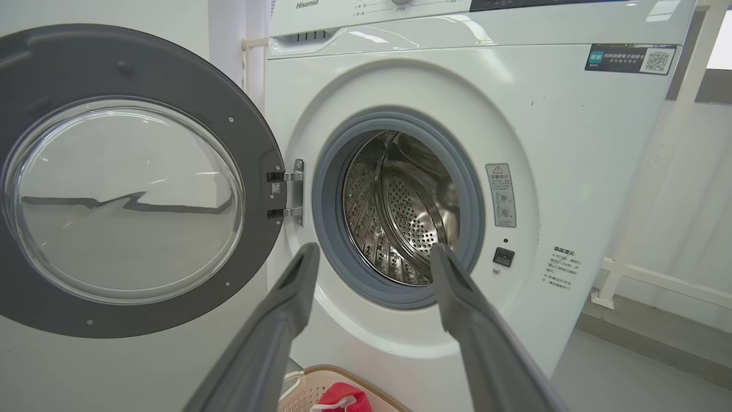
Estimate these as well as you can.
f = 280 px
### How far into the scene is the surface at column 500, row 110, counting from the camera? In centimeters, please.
about 31.7 centimeters

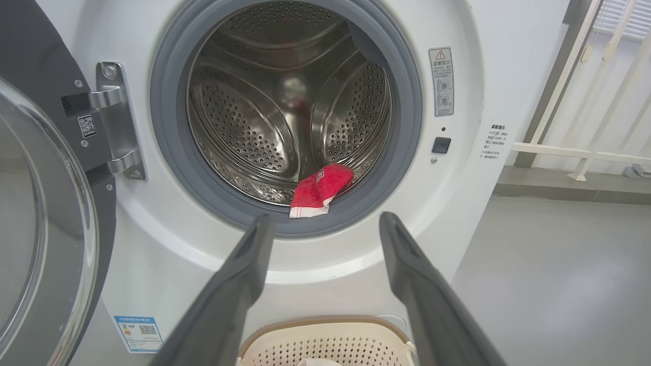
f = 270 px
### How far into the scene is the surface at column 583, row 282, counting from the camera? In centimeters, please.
about 82.7 centimeters

